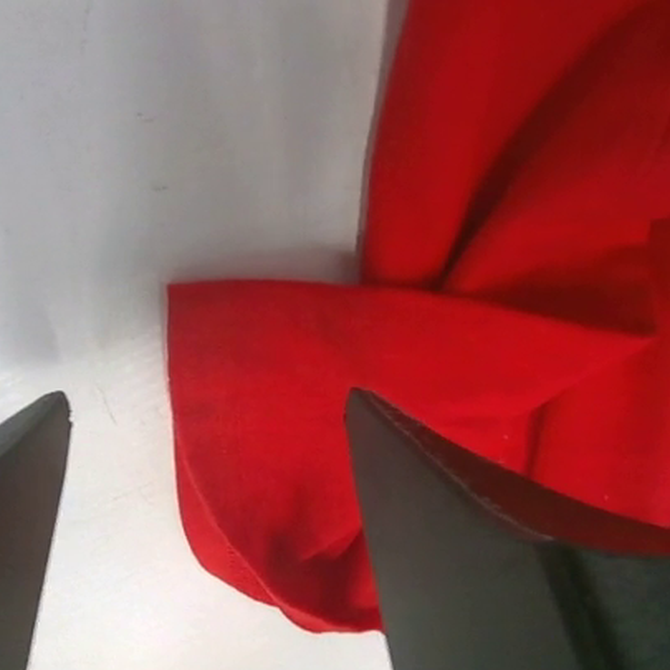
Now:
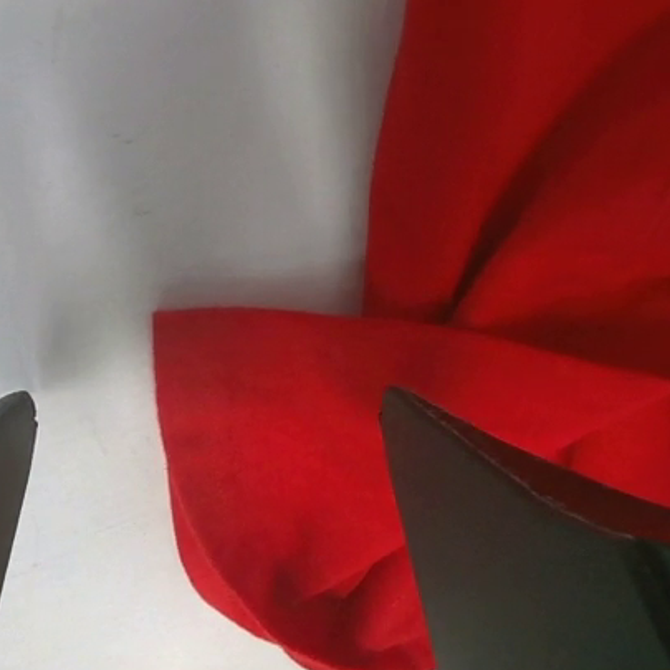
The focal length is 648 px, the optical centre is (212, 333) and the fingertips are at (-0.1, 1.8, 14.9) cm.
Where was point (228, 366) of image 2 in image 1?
[238, 335]
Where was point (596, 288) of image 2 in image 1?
[570, 256]
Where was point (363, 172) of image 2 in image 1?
[363, 151]
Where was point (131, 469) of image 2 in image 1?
[140, 438]
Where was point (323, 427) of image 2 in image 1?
[324, 391]
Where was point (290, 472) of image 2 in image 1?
[292, 436]
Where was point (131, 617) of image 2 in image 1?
[134, 587]
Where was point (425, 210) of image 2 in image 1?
[422, 184]
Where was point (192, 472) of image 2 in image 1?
[200, 440]
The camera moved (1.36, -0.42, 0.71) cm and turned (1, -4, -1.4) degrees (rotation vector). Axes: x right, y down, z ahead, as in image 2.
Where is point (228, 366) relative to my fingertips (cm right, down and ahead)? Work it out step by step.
Match in image 1: (238, 335)
Lens distortion: small
Without the rotation = (238, 335) rotated by (-1, 4, 1.4) degrees = (283, 348)
Shift in x = 283 - 228 = 55 px
Pixels from centre = 283 - 212 = 71 px
Depth = (focal length * move right - pixels from centre * move ahead) / shift = (648 * 1.36 - 71 * 0.71) / 55 = (881.28 - 50.41) / 55 = 830.87 / 55 = 15.1 cm
Right of the camera = (x - centre x) * depth / focal length = (228 - 212) * 15.1 / 648 = 0.4 cm
Down from the camera = (y - centre y) * depth / focal length = (366 - 333) * 15.1 / 648 = 0.8 cm
From the fingertips = (right, down, depth) - fingertips = (0.4, 0.8, 15.1) - (-0.1, 1.8, 14.9) = (0.5, -1.0, 0.2) cm
Between the fingers? maybe
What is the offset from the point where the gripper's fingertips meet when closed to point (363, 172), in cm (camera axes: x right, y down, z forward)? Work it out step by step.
Match in image 1: (363, 151)
Lens distortion: small
Without the rotation = (363, 151) rotated by (-1, 4, 1.4) degrees = (415, 164)
Shift in x = 415 - 363 = 52 px
Pixels from centre = 415 - 212 = 203 px
Depth = (focal length * move right - pixels from centre * move ahead) / shift = (648 * 1.36 - 203 * 0.71) / 52 = (881.28 - 144.13) / 52 = 737.15 / 52 = 14.2 cm
Right of the camera = (x - centre x) * depth / focal length = (363 - 212) * 14.2 / 648 = 3.3 cm
Down from the camera = (y - centre y) * depth / focal length = (172 - 333) * 14.2 / 648 = -3.5 cm
From the fingertips = (right, down, depth) - fingertips = (3.3, -3.5, 14.2) - (-0.1, 1.8, 14.9) = (3.4, -5.3, -0.7) cm
Between the fingers? no
